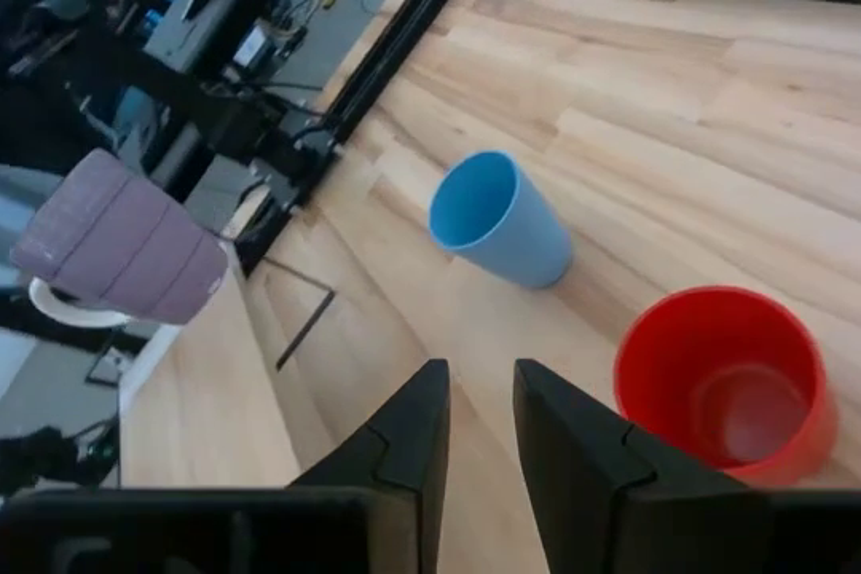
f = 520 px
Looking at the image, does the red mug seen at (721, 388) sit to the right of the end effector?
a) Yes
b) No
a
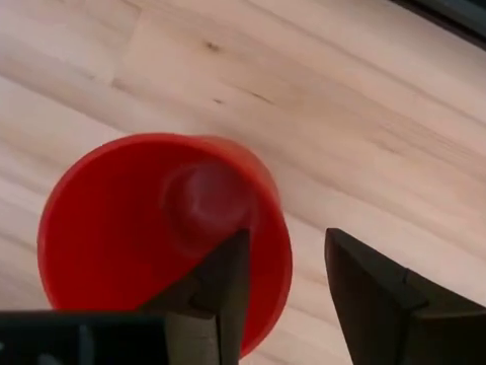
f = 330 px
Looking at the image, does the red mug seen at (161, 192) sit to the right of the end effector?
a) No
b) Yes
a
